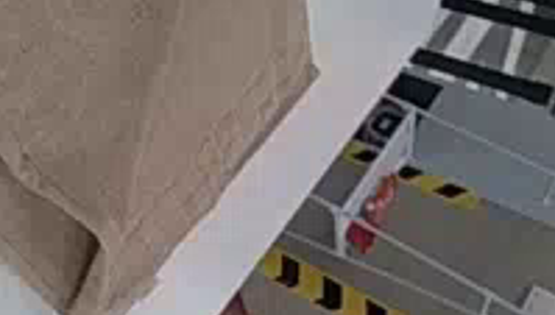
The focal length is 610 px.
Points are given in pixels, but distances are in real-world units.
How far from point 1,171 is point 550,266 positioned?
230.5 centimetres

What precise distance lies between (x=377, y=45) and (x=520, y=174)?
1.961 m

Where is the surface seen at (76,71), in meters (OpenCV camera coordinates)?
(-0.115, -0.049, 0.341)

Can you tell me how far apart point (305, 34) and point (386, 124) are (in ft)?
7.457

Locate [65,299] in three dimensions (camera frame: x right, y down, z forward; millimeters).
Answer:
(-152, 102, 414)

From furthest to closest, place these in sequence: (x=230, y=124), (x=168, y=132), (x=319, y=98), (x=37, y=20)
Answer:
1. (x=319, y=98)
2. (x=230, y=124)
3. (x=168, y=132)
4. (x=37, y=20)

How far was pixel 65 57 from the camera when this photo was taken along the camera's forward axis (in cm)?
33.0

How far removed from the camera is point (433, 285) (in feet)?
7.409

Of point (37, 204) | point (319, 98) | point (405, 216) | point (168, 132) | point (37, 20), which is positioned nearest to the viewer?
point (37, 20)

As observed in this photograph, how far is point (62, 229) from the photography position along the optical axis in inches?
15.29

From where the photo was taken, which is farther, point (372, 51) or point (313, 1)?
point (372, 51)

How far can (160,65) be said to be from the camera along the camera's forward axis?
40.2 cm

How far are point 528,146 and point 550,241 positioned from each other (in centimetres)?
49.0

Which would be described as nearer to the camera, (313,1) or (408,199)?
(313,1)

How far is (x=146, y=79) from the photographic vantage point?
0.394 m

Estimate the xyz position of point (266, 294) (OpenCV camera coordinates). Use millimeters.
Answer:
(-53, 600, 2618)

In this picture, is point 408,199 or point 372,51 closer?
point 372,51

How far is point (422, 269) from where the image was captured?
232.2 centimetres

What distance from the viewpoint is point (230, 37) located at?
0.480m

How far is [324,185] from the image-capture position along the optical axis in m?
2.596

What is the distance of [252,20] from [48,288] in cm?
26.0

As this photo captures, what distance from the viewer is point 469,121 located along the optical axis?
279.3 cm

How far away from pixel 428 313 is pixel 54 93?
6.786 ft
